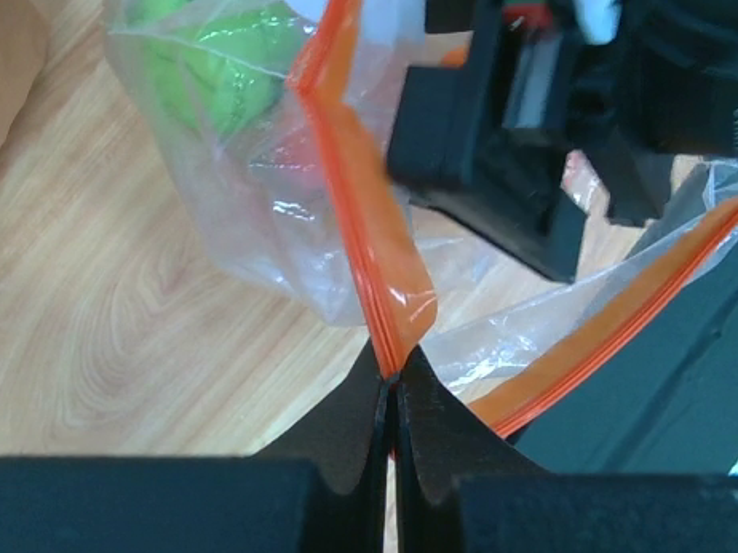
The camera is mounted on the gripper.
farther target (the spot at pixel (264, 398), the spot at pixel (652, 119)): The spot at pixel (264, 398).
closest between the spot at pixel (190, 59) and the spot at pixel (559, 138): The spot at pixel (559, 138).
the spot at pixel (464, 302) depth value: 31 cm.
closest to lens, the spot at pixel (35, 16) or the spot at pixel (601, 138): The spot at pixel (601, 138).
